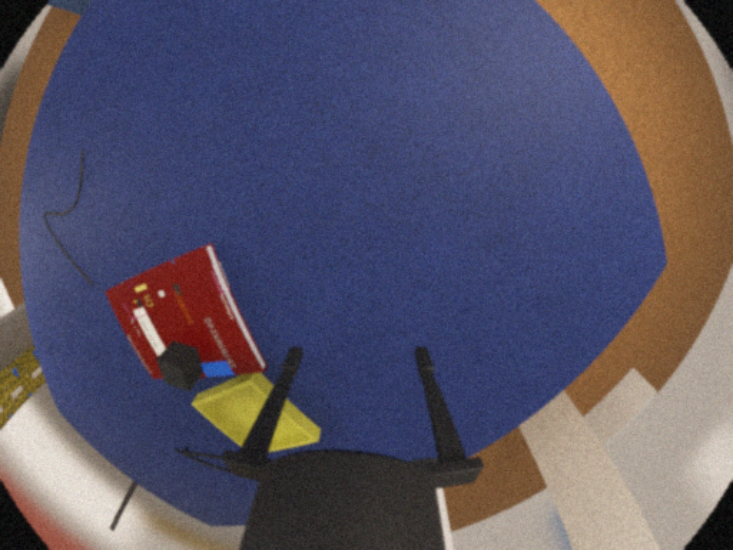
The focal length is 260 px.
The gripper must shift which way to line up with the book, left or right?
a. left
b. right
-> a. left
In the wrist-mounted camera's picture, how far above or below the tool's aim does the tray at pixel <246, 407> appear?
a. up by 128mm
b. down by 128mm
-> b. down by 128mm
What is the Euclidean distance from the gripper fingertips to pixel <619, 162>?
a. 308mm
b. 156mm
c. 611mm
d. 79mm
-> a. 308mm
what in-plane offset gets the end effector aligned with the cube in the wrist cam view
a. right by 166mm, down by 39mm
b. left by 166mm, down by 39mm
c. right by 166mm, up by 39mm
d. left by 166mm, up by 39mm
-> b. left by 166mm, down by 39mm
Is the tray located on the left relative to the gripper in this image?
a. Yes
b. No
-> a. Yes
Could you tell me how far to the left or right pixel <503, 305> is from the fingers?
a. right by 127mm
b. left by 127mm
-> a. right by 127mm
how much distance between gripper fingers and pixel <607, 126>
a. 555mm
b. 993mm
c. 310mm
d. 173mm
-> c. 310mm
